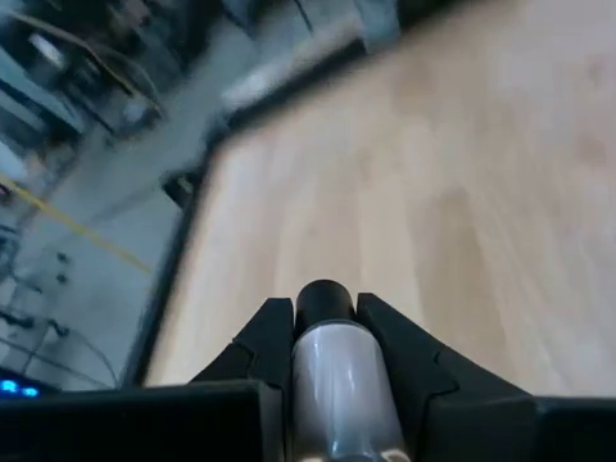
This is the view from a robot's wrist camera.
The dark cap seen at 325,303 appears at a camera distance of 10 cm.
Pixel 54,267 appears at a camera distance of 349 cm.
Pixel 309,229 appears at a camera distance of 42 cm.
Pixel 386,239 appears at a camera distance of 35 cm.
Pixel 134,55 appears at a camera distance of 447 cm.
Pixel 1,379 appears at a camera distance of 201 cm.
